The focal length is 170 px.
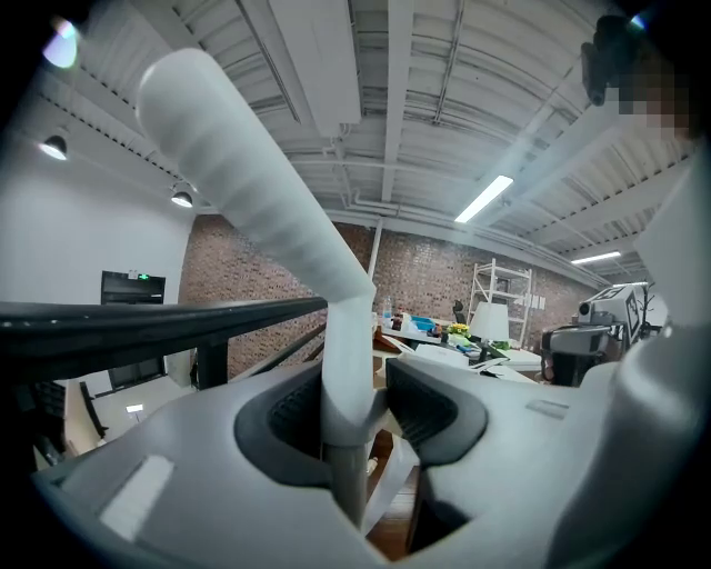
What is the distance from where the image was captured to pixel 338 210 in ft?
10.943

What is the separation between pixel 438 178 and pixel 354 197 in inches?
56.98

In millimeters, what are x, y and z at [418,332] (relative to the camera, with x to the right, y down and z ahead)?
(441, 370, 1096)

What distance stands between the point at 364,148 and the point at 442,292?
2.863m

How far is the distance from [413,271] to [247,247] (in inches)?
150.57

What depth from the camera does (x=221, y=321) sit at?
0.290 m

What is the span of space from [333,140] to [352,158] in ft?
2.205

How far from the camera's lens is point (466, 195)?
240.0 centimetres

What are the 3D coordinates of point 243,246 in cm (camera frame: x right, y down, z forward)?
(-270.0, -82.0, 360.9)

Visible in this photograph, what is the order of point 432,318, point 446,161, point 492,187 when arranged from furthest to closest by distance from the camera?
point 432,318 > point 446,161 > point 492,187

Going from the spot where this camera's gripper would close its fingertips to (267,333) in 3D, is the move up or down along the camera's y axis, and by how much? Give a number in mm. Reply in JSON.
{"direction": "down", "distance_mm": 1139}

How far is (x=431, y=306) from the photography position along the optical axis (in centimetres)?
310.6

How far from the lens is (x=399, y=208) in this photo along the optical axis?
2.743 metres

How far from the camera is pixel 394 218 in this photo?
129.13 inches

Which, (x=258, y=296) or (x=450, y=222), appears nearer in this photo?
(x=450, y=222)

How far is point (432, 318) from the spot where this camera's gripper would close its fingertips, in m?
3.420

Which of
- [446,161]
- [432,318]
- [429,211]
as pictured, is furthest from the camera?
[432,318]

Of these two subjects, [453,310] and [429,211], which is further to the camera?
[429,211]

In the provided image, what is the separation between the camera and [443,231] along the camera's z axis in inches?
124.28

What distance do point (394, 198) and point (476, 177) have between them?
5.086ft

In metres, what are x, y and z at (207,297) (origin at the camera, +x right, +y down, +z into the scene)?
(-3.939, 0.469, 3.612)

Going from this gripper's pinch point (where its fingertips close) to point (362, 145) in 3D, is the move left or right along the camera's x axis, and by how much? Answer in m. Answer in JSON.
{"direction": "right", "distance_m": 0.100}

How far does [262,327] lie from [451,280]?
3.449m

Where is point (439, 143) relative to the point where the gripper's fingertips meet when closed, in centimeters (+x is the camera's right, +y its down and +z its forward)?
(103.9, -174.1, 149.7)

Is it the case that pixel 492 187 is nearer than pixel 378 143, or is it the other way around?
pixel 492 187

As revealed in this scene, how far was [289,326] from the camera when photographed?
331.6 cm

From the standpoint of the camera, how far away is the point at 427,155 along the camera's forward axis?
1850mm
